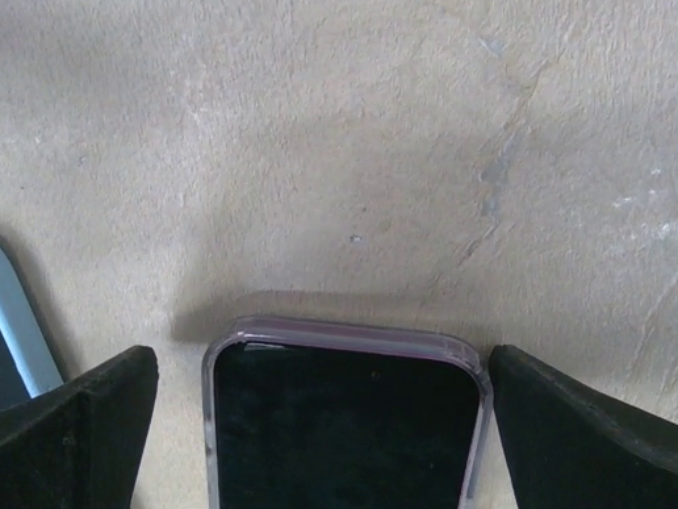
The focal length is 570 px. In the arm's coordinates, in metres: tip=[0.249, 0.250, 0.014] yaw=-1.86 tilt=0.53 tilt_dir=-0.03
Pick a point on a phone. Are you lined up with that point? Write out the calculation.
Phone: at (346, 482)
Going straight down, the gripper lands at: (322, 358)
Error right in the image ≈ 0.006 m
Error up in the image ≈ -0.038 m
Image right, in the arm's axes = (cos(yaw), sin(yaw)) = (cos(-1.86), sin(-1.86)) = (-0.285, -0.958)
Image up, in the arm's axes = (-sin(yaw), cos(yaw)) = (0.958, -0.285)
Move = error right * image right + error up * image up = 0.006 * (-0.285, -0.958) + (-0.038) * (0.958, -0.285) = (-0.038, 0.005) m
New position = tip + move = (0.249, 0.250) + (-0.038, 0.005) = (0.211, 0.255) m
Distance to move = sqrt((-0.038)^2 + 0.005^2) = 0.038 m
Lined up (within 0.02 m)? 0.038 >= 0.02, so no
